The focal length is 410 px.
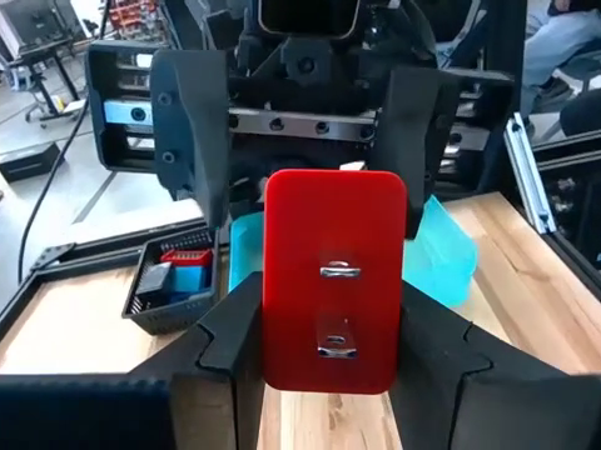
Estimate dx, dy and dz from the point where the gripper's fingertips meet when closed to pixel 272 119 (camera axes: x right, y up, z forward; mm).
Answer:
(-17, 66, 69)

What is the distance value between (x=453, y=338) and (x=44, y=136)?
465.7 cm

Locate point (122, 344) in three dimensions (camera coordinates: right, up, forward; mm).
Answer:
(-221, -148, 490)

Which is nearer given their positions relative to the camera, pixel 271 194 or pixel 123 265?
pixel 271 194

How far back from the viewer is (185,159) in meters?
0.170

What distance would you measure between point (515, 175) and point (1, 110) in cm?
533.2

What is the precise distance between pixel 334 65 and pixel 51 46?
462.5 centimetres

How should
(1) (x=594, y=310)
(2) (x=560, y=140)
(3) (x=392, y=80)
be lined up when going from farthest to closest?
(2) (x=560, y=140) > (1) (x=594, y=310) > (3) (x=392, y=80)

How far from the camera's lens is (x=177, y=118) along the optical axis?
162mm

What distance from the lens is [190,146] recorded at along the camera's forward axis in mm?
168

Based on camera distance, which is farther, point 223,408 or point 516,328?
point 516,328

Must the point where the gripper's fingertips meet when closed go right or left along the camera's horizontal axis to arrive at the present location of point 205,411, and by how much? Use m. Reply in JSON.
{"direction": "left", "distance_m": 0.017}

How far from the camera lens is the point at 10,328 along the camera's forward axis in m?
0.561

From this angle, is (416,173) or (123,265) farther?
(123,265)

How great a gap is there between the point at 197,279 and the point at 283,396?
199 millimetres

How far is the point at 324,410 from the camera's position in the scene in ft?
1.200

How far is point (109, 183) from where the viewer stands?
9.928 ft

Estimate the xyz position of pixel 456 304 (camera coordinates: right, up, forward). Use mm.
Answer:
(163, -83, 431)

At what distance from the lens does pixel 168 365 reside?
0.193 ft

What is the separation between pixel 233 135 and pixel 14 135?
4748 mm

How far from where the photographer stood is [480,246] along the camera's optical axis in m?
0.500

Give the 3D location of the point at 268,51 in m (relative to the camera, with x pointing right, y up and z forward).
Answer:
(-0.014, 0.077, 0.181)

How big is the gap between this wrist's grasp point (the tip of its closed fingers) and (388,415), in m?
0.290

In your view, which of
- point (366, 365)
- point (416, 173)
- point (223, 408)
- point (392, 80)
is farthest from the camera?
point (392, 80)

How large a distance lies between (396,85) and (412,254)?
0.381 m

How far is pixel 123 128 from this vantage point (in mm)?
181

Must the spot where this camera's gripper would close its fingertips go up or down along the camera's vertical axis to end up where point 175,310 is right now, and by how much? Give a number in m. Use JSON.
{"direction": "down", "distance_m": 0.078}
